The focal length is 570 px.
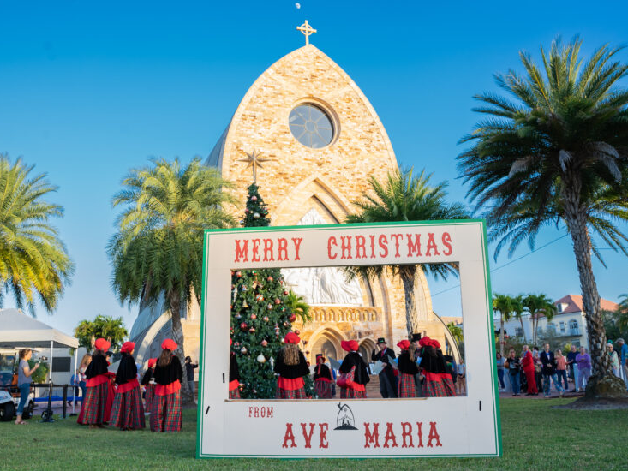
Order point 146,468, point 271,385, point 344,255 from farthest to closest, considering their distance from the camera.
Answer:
1. point 271,385
2. point 344,255
3. point 146,468

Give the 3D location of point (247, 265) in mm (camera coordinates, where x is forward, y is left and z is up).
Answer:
(7194, 844, -373)

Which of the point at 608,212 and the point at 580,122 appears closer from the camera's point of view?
the point at 580,122

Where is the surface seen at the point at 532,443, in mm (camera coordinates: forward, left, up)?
(7347, -2808, -2671)

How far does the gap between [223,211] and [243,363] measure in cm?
661

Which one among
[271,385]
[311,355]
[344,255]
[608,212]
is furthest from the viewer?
[311,355]

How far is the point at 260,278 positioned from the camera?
42.8ft

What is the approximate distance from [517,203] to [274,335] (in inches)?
304

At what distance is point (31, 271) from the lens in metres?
18.3

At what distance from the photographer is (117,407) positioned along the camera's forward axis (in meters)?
10.7

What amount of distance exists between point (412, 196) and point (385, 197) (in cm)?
90

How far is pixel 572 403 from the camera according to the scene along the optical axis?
41.9 feet

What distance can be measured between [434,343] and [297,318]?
55.6ft

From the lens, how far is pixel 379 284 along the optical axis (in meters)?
28.9

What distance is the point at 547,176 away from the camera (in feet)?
46.2

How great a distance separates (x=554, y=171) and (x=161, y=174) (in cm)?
1090

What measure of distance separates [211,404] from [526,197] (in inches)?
432

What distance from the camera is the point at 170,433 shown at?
968 cm

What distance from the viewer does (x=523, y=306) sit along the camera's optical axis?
48.4m

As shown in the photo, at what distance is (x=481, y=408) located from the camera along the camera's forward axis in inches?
257

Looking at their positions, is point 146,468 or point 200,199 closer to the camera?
point 146,468

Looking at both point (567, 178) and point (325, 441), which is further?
point (567, 178)

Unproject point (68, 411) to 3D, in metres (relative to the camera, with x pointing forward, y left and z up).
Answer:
(17.29, 7.46, -5.36)
